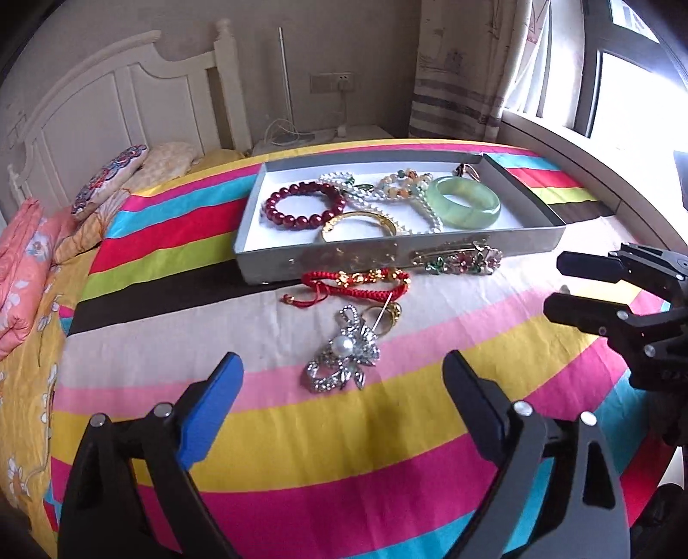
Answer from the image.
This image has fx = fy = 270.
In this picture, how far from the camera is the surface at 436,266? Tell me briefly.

The distance between the lens and the surface at 436,266 is 18.7 centimetres.

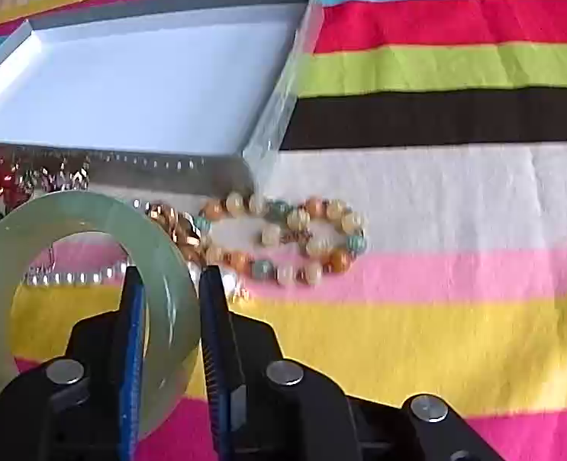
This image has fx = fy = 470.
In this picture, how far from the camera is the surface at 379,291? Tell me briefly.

The distance between the lens and the surface at 379,291 is 18.8 centimetres.

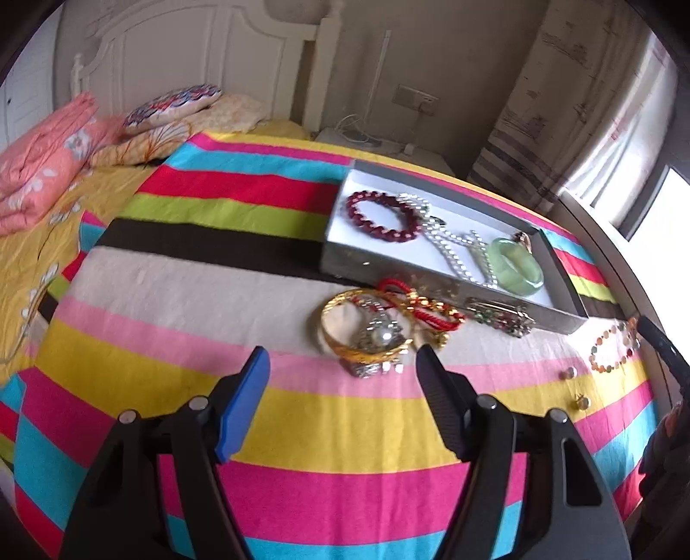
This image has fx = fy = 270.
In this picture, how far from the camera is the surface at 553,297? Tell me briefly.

The distance between the lens and the surface at 553,297 is 25.1 centimetres.

